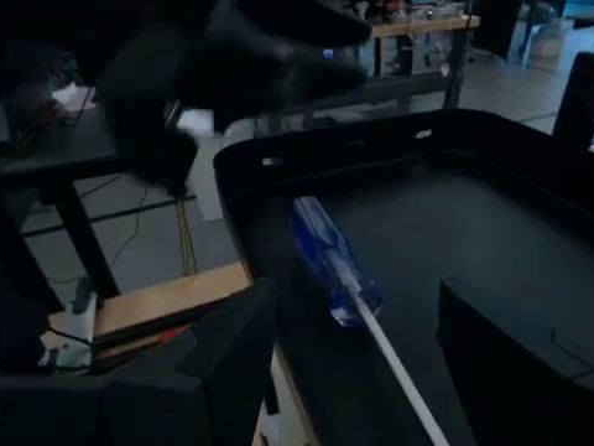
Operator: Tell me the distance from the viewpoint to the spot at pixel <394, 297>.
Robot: Roughly 205mm.
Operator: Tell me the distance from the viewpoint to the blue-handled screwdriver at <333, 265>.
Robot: Roughly 197mm.
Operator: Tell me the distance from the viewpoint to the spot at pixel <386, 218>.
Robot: Roughly 266mm.
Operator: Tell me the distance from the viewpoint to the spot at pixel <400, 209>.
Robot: Roughly 273mm.
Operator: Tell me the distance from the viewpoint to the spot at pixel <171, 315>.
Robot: Roughly 727mm.
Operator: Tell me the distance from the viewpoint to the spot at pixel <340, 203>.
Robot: Roughly 283mm.
